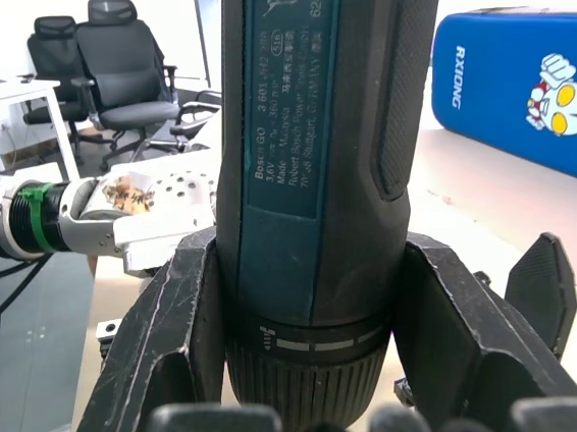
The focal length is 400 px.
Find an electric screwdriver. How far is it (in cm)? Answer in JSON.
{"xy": [327, 38], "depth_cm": 5.6}
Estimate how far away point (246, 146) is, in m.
0.064
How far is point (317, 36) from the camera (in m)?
0.057
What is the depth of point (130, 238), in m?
0.179
